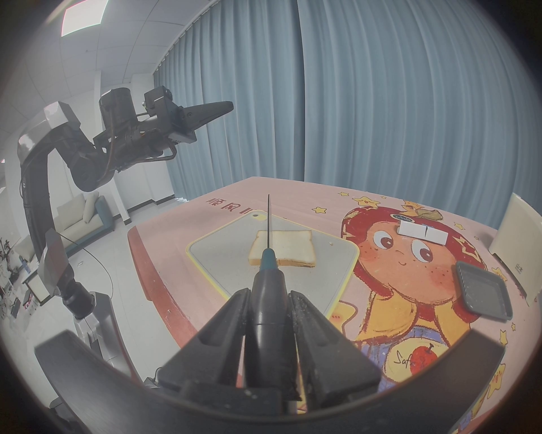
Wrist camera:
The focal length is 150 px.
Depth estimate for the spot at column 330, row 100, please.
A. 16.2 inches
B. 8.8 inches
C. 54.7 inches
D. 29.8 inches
D
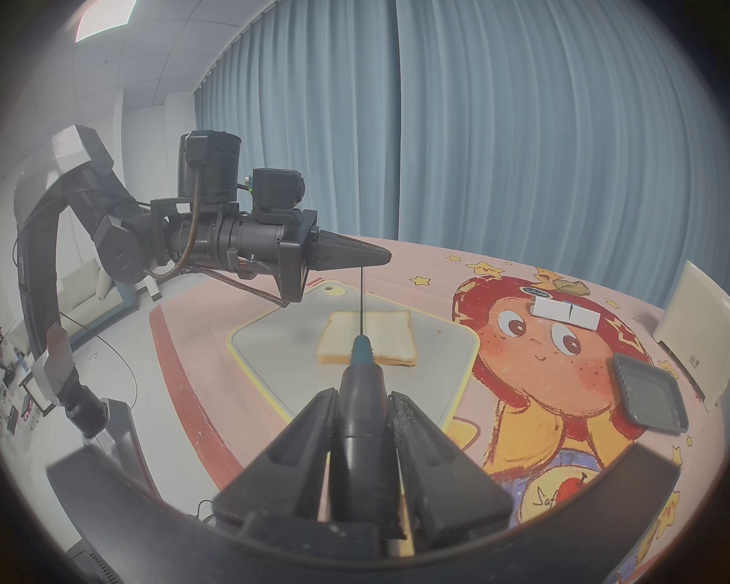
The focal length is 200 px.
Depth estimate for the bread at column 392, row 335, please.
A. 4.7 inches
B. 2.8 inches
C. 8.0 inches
C
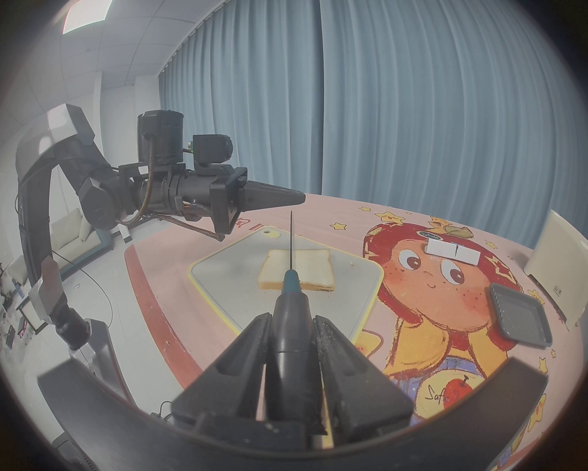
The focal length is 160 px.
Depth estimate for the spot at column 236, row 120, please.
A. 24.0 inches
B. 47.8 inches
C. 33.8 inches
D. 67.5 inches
B
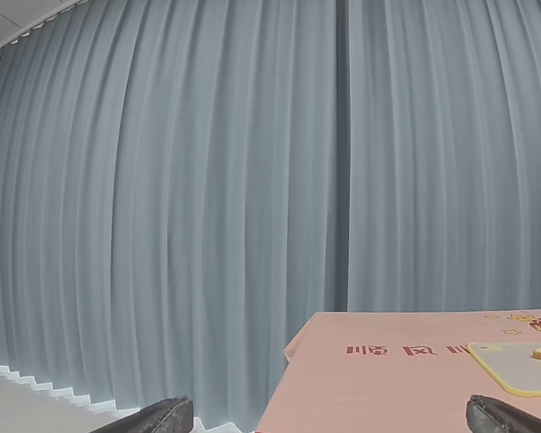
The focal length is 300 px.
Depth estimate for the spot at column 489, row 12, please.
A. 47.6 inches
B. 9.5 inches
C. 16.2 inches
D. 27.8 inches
A
